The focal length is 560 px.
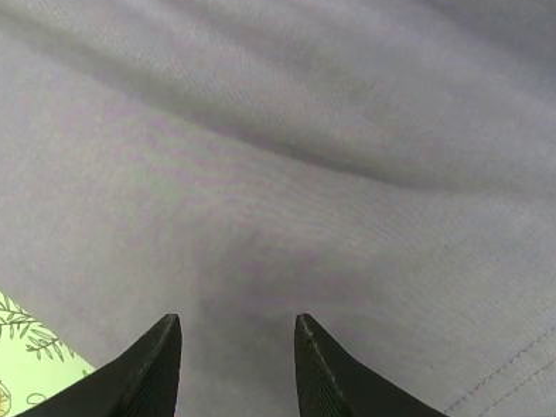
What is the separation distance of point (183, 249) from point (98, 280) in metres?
0.032

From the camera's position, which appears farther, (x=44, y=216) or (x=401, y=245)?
(x=44, y=216)

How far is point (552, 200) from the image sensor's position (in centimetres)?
14.4

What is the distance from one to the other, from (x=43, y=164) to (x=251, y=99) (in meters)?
0.070

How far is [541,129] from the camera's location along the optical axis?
14.1 centimetres

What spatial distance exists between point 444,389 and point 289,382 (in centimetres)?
4.5

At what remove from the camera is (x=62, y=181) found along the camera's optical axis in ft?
0.559

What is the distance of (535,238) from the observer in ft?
0.479

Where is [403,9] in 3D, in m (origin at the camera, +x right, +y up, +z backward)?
(0.031, 0.049, -0.143)

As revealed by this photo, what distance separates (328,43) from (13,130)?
100 mm

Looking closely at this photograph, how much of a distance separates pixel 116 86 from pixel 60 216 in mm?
45

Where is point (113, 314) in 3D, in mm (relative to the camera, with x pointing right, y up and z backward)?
(-53, -34, -175)

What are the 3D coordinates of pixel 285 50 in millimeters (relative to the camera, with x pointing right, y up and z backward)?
(2, 41, -150)

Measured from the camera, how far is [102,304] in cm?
17.5

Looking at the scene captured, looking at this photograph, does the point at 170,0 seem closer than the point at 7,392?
Yes

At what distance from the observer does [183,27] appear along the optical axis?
15.4 centimetres

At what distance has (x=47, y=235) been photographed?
0.574 feet

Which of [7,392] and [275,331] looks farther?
[7,392]

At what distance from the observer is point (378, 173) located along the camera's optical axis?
0.151m

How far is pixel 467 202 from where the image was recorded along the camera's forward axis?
14.8 cm

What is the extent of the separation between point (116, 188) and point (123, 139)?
15 mm
